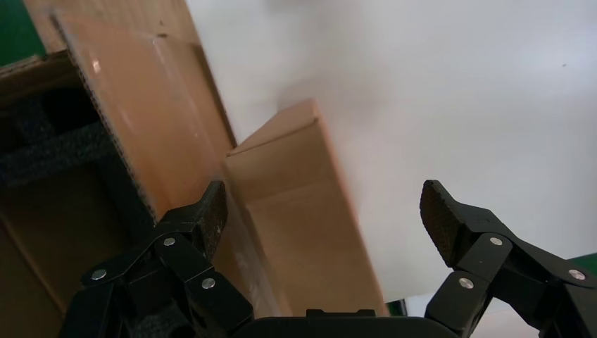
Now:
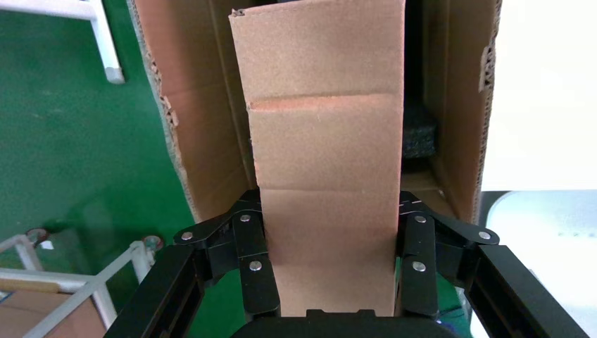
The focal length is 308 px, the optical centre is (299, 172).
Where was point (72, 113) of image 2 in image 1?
out of view
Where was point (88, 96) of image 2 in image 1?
out of view
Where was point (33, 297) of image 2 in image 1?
out of view
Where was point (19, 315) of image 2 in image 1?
out of view
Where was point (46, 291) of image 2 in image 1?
out of view
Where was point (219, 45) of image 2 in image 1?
[25, 252]
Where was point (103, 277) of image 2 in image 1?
out of view
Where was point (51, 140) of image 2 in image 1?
out of view
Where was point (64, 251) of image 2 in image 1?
out of view
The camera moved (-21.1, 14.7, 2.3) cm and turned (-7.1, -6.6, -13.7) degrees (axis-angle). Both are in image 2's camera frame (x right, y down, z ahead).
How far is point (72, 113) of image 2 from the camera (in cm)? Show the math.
In image 1: out of view, so can't triangulate
Estimated depth ≈ 129.6 cm
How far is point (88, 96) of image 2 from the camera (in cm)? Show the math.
In image 1: out of view, so can't triangulate
Estimated depth ≈ 124.6 cm
